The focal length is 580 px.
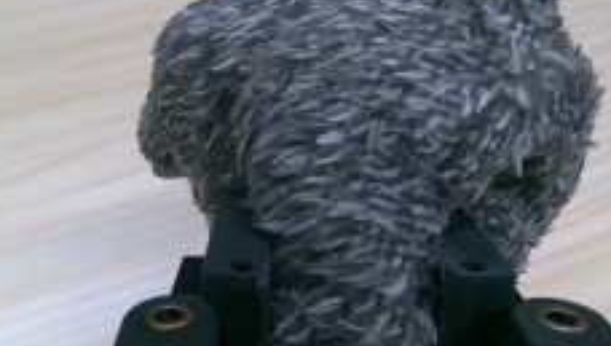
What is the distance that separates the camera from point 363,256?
82 mm

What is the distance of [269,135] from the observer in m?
0.091

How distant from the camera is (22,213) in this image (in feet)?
0.734

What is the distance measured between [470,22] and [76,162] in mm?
189

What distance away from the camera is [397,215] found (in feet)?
0.278

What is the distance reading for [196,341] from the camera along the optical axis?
0.067 metres

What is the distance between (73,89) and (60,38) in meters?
0.037

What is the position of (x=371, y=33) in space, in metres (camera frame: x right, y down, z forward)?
(0.011, -0.023, 0.099)

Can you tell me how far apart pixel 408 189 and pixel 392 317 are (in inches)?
0.76

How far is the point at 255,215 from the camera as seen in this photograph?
9.0 centimetres

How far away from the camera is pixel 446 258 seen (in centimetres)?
8.3

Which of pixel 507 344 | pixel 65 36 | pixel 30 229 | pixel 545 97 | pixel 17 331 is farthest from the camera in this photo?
pixel 65 36

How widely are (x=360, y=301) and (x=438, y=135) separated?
28mm

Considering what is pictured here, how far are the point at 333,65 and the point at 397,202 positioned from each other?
0.025 m

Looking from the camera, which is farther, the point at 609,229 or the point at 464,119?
the point at 609,229

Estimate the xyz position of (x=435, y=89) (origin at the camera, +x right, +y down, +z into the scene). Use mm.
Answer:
(20, -13, 92)

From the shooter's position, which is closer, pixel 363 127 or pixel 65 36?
pixel 363 127

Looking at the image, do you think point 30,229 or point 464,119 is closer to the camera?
point 464,119

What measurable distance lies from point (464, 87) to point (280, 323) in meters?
0.047

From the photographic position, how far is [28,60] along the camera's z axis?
0.901 feet

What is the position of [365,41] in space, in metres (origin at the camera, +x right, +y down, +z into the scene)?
(0.010, -0.022, 0.097)

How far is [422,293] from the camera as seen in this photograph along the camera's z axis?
0.083 m

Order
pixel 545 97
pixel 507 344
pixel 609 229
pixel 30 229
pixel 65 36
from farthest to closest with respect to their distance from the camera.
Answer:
pixel 65 36 > pixel 609 229 > pixel 30 229 > pixel 545 97 > pixel 507 344
